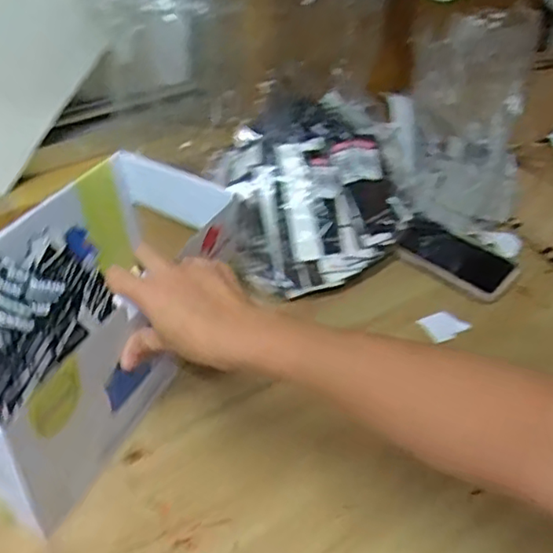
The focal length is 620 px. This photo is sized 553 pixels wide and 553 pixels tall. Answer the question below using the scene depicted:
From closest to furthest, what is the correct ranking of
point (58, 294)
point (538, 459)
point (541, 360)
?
point (538, 459)
point (58, 294)
point (541, 360)

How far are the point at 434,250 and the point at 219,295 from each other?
14.83 inches

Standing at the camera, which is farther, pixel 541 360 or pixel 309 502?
pixel 541 360

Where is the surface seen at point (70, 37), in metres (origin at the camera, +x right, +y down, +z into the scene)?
(-0.183, -0.213, 0.550)

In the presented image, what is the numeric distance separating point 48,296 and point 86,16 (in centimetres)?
25.6

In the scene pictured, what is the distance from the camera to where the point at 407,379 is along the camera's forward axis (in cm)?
35.8

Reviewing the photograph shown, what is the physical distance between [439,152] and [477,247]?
12.9 centimetres

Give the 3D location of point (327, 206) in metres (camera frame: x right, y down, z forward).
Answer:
(0.051, -0.071, 0.631)

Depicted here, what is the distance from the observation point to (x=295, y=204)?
0.62m

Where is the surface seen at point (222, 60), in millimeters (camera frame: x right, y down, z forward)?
(-55, -223, 637)

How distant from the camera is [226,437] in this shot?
0.49 metres

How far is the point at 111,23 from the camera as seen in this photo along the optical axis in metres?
0.53

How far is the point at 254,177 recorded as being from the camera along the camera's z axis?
62.7 cm

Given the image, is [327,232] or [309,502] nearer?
[309,502]

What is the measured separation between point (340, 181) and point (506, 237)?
21.8 centimetres

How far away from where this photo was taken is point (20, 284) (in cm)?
42.1

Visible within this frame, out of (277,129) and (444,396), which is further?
(277,129)

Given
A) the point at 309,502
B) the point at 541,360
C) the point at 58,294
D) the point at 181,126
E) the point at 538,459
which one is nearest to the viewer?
the point at 538,459

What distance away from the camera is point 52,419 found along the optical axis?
0.39 meters

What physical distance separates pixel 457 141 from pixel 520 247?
14.8 centimetres

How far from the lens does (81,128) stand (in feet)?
2.17

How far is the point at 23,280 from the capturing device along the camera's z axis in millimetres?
422

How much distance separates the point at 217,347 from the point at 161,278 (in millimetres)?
71
